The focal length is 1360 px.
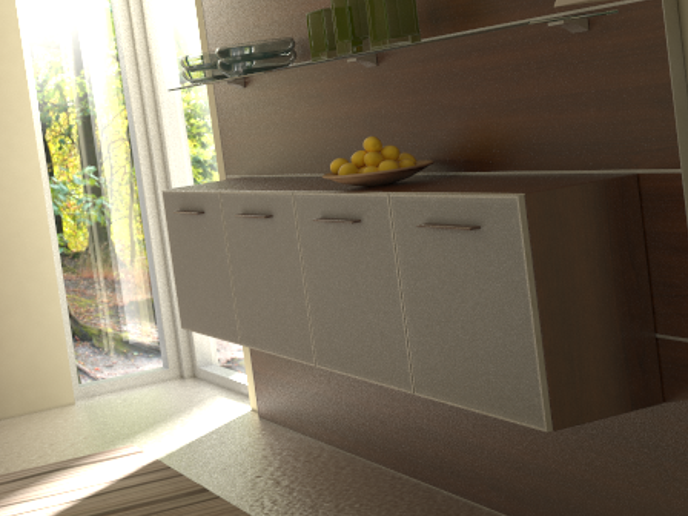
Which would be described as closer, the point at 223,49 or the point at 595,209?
the point at 595,209

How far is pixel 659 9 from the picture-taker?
10.6 ft

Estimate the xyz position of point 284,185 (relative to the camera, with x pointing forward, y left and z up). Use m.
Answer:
(4.72, 0.21, 0.25)

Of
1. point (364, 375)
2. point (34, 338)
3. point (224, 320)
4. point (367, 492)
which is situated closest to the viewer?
point (364, 375)

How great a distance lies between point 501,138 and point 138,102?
324 cm

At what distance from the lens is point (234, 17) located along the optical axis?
5.35 meters

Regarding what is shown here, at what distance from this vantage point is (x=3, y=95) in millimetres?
6319

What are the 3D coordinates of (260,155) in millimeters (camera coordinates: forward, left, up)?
(5358, 330, 403)

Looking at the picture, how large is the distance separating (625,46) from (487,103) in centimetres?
62

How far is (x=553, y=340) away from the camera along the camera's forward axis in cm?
331

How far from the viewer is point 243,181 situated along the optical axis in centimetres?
523

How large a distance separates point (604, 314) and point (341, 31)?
1.29 meters

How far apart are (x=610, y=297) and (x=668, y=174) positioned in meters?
0.32

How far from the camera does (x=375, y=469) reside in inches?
192

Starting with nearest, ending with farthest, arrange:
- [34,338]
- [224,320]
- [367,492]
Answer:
1. [367,492]
2. [224,320]
3. [34,338]

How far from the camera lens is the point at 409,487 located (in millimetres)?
4609

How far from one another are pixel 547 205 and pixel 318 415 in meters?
2.21

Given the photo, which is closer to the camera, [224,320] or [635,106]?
[635,106]

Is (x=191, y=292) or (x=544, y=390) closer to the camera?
(x=544, y=390)

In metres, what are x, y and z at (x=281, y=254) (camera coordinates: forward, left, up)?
(4.49, 0.21, 0.01)

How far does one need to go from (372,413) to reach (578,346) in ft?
5.38

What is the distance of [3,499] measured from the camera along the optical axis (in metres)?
4.98

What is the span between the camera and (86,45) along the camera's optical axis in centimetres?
661
